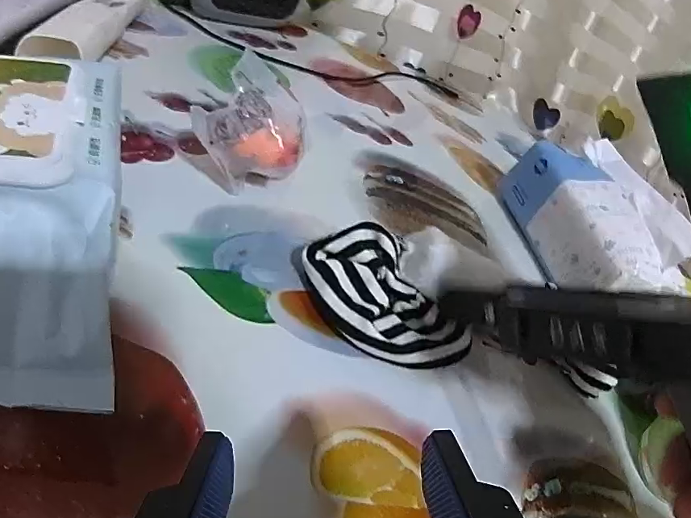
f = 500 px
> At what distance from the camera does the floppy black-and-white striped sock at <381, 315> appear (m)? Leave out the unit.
0.216
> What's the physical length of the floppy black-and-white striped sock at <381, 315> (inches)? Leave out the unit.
3.0
